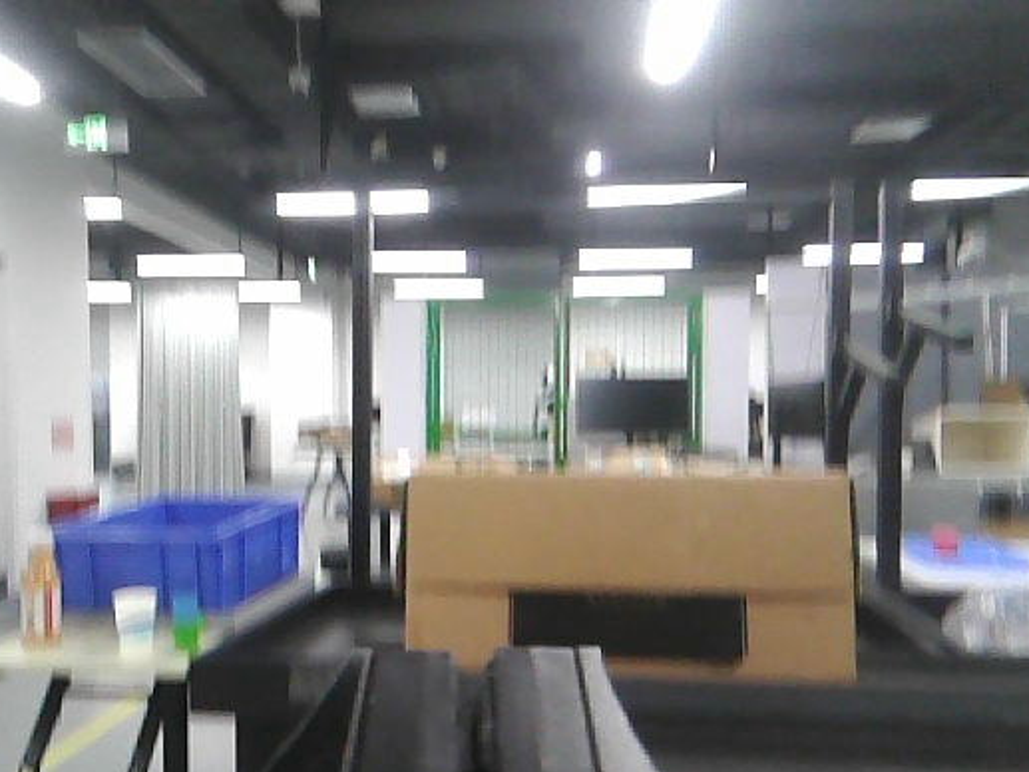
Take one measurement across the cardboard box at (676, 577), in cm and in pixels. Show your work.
Real span ≈ 46.1 cm
Edges: (409, 577), (852, 577)
Apparent span = 852 - 409 = 443 px
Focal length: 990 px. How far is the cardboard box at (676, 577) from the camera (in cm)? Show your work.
Depth = focal length · real span / apparent span = 990 · 46.1 / 443 = 103.0 cm
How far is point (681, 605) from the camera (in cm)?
105.9
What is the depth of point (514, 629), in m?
1.072
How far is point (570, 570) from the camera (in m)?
1.067
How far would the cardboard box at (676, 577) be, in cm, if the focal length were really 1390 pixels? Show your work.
Depth = focal length · real span / apparent span = 1390 · 46.1 / 443 = 144.6 cm
